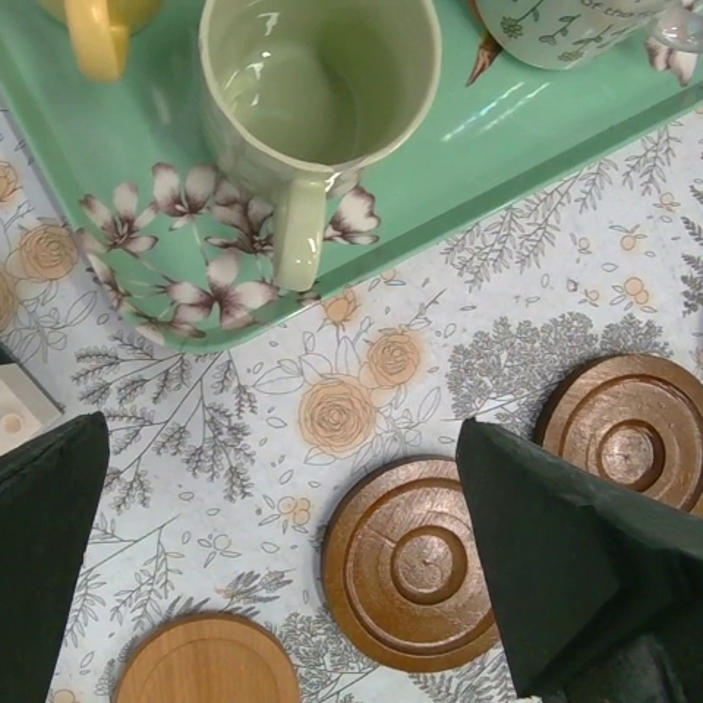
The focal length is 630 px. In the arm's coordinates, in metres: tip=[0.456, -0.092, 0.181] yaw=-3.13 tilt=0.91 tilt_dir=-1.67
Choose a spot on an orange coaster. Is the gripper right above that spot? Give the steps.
Orange coaster: pixel (213, 659)
Spot straight below the gripper: (238, 406)
Error right in the picture ≈ -0.011 m
Error up in the picture ≈ -0.124 m
Picture right, in the arm's axes = (cos(yaw), sin(yaw)) = (cos(-3.13), sin(-3.13)) = (-1.000, -0.012)
Picture up, in the arm's axes = (-sin(yaw), cos(yaw)) = (0.012, -1.000)
Move = error right × picture right + error up × picture up = -0.011 × (-1.000, -0.012) + (-0.124) × (0.012, -1.000) = (0.010, 0.124) m
New position = tip + move = (0.456, -0.092) + (0.010, 0.124) = (0.466, 0.032) m
Distance to move = √(0.010² + 0.124²) = 0.124 m
Lined up (within 0.02 m)? 0.124 ≥ 0.02, so no
